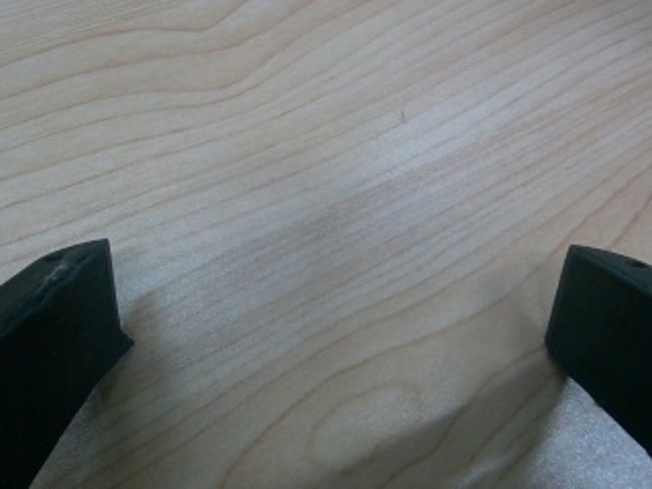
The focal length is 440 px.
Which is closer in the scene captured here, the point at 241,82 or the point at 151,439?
the point at 151,439

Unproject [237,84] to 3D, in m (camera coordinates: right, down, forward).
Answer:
(-0.025, -0.045, 0.123)

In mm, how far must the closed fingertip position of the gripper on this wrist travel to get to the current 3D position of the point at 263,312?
24

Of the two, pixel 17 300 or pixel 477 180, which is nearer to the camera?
pixel 17 300

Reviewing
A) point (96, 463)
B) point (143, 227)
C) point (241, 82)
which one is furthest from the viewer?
point (241, 82)

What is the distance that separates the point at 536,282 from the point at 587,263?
0.091ft

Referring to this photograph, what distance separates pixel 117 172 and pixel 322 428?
7.8cm

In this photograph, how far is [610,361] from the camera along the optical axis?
2.93 inches

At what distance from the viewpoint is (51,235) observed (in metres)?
0.099

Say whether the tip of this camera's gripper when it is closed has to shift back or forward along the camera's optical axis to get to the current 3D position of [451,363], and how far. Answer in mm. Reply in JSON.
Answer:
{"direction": "back", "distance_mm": 18}

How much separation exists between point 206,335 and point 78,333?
0.028m

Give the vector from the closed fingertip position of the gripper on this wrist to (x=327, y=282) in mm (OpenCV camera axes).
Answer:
(-1, 2, -13)

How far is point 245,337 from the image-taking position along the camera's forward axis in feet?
0.306

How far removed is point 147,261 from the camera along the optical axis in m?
0.098

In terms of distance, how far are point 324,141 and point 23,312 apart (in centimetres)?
8.0

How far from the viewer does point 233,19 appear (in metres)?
0.134

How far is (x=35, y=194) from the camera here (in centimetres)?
10.3

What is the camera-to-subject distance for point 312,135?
0.384 feet

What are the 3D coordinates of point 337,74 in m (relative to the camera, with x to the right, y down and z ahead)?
(0.003, -0.049, 0.127)

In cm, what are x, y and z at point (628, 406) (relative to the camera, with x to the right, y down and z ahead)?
(4.6, 2.5, 7.2)

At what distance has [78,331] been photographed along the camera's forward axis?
0.070m

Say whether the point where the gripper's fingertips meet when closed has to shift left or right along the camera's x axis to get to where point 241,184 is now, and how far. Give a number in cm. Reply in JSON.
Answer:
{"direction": "left", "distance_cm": 2.2}

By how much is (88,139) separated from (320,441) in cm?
9.4

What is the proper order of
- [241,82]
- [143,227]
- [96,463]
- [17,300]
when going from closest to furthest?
[17,300] < [96,463] < [143,227] < [241,82]

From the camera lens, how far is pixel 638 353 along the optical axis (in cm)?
6.9

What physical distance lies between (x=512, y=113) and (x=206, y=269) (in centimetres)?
9.3

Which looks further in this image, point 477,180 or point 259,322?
point 477,180
